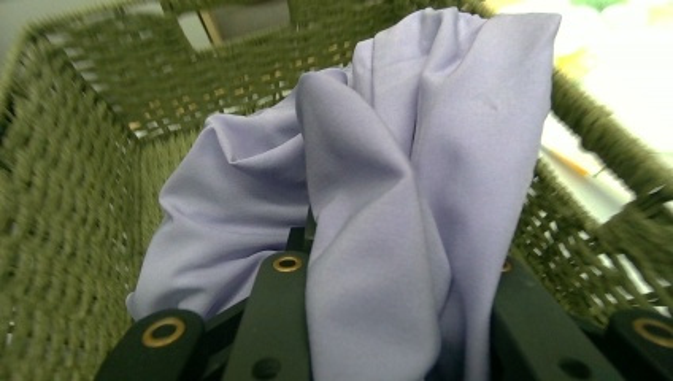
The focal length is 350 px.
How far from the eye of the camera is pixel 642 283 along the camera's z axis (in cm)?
14.3

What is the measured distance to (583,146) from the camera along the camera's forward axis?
0.477ft

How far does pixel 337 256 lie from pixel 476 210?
3.0cm

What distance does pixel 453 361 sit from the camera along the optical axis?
0.069 metres

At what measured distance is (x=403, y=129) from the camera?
0.084m

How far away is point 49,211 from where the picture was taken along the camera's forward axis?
0.180 m

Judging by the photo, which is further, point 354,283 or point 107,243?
point 107,243

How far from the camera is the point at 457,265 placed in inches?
2.76

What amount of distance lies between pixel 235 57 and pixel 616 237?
0.891 feet

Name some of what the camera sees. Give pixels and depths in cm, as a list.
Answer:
- cloth (445, 159): 7.4 cm
- basket (80, 197): 20.8 cm

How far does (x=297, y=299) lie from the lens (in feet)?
0.222

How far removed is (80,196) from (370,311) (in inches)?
8.61

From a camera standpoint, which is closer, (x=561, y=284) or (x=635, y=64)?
(x=561, y=284)

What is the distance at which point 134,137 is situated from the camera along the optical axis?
0.980 feet

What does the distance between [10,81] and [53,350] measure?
0.144 meters

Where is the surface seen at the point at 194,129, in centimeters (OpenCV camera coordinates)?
(-13.0, -5.6, 31.3)

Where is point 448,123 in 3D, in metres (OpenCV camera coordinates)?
(0.024, -0.015, 0.075)

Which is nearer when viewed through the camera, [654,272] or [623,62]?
[654,272]
